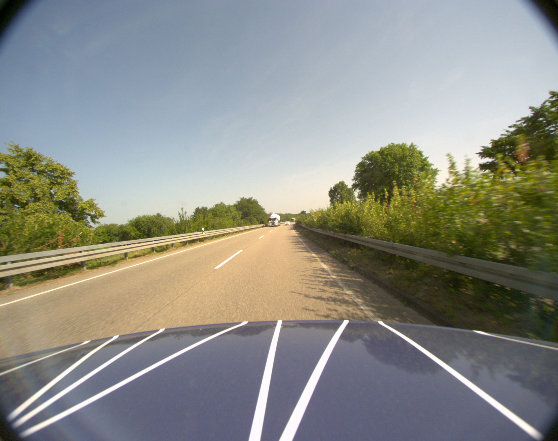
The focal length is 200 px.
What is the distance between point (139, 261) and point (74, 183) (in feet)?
32.4

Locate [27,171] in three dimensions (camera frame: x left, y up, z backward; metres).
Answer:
(16.55, 3.34, -12.83)

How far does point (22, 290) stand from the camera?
5751mm

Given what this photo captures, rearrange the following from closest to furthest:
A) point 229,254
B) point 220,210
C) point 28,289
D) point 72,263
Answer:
point 28,289 → point 72,263 → point 229,254 → point 220,210

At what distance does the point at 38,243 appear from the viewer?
721 centimetres

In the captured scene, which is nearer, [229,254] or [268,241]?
[229,254]

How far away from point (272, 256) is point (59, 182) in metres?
16.3

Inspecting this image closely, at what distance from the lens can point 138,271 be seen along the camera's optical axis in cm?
727

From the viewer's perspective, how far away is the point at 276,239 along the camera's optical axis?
57.9 feet

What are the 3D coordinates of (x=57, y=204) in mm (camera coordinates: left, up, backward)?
(15573, 1278, -13707)

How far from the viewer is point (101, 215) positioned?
624 inches

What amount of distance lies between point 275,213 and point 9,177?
50637 mm

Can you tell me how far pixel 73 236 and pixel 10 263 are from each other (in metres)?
5.25

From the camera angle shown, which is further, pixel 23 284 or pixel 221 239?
pixel 221 239

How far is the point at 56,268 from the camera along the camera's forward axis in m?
6.24

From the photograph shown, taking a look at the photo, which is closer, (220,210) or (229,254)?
(229,254)

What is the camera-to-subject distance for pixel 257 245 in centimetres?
1395

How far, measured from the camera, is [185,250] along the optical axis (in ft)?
42.1

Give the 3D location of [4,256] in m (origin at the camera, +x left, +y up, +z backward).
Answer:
(9.50, -1.18, -6.75)

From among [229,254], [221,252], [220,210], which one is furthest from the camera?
[220,210]

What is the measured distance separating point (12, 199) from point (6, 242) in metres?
8.46

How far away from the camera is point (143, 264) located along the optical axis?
343 inches

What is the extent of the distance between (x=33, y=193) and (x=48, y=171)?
2132 millimetres
